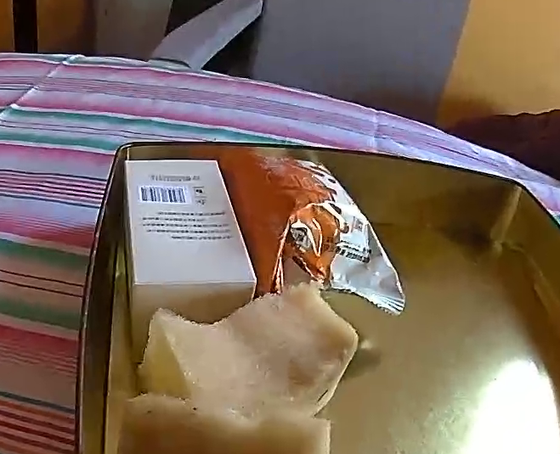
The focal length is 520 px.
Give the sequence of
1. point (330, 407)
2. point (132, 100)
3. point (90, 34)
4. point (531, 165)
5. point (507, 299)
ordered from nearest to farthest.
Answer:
1. point (330, 407)
2. point (507, 299)
3. point (132, 100)
4. point (531, 165)
5. point (90, 34)

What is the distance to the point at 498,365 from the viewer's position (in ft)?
0.857

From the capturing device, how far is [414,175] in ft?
1.079

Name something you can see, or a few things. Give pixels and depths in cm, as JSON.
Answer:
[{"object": "orange snack packet", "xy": [319, 243], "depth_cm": 22.8}, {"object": "gold tray", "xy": [514, 413], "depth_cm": 23.6}, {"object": "white box", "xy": [187, 231], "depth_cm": 22.0}]

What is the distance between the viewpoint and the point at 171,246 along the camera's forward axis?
21.0cm

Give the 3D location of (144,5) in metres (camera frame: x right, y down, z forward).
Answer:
(-0.310, -0.575, 1.208)

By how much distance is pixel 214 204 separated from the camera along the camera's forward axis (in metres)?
0.240

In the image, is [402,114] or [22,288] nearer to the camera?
[22,288]

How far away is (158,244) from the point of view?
209 millimetres

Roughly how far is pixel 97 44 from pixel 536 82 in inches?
40.73

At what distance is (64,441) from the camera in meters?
0.177

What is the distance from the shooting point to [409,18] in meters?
0.912

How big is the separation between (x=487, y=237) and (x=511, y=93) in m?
0.713

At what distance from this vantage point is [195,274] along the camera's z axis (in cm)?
19.9

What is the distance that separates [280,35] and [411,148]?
597 millimetres

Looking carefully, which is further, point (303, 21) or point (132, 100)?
point (303, 21)

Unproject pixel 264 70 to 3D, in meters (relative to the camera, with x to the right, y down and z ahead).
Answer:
(-0.022, -0.309, 0.998)

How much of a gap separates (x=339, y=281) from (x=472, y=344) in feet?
0.324
